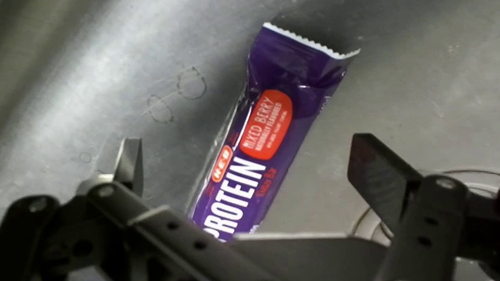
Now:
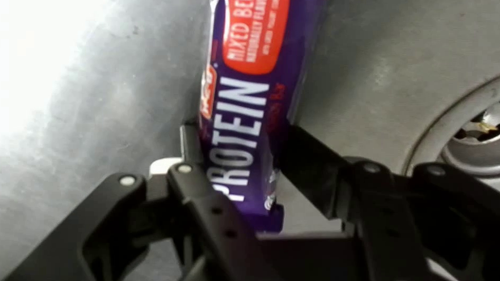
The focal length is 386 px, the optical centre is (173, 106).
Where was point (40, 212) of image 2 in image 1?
hidden
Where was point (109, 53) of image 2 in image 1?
[149, 132]
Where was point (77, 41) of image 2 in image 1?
[128, 121]
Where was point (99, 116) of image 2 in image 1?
hidden
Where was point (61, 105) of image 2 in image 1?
[106, 163]
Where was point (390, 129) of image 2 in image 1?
[342, 206]
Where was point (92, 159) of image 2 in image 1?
hidden
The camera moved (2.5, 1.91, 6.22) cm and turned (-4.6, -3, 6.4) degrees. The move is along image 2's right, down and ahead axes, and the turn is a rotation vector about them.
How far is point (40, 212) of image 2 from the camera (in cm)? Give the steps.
Match in image 1: hidden, so can't triangulate
Estimated depth ≈ 19.7 cm
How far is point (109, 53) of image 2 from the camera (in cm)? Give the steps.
Match in image 1: (149, 132)
Lens distortion: small
Corrected for the turn = (149, 132) rotated by (4.6, 3, -6.4) degrees = (171, 102)
Parallax in x = 171 - 109 = 62 px
Pixels from centre = 171 - 173 = -2 px
Depth = (focal length · move right - pixels from centre · move ahead) / parallax = (386 · 2.5 - (-2) · 6.22) / 62 = (965 - (-12.44)) / 62 = 977.44 / 62 = 15.8 cm
